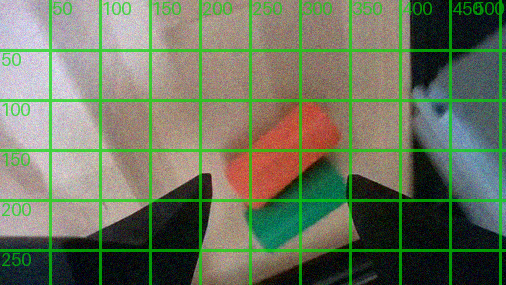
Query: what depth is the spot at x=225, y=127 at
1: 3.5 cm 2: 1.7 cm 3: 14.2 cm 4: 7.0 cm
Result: 3
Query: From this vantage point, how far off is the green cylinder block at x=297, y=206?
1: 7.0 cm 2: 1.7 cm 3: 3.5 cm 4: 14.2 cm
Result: 4
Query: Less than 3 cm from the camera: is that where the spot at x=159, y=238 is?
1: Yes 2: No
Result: 2
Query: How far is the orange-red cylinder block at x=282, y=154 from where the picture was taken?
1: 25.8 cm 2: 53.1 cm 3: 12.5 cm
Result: 3
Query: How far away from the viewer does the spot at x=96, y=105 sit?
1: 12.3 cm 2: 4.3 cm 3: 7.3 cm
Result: 1
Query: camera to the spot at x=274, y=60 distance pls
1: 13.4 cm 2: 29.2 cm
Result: 1
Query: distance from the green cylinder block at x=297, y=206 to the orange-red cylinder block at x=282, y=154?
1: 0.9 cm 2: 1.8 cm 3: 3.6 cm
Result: 3
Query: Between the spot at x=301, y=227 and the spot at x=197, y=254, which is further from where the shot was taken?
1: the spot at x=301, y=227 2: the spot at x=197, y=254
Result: 1
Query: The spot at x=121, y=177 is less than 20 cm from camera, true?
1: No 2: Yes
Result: 2
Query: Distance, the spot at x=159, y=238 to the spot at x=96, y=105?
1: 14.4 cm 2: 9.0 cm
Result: 2
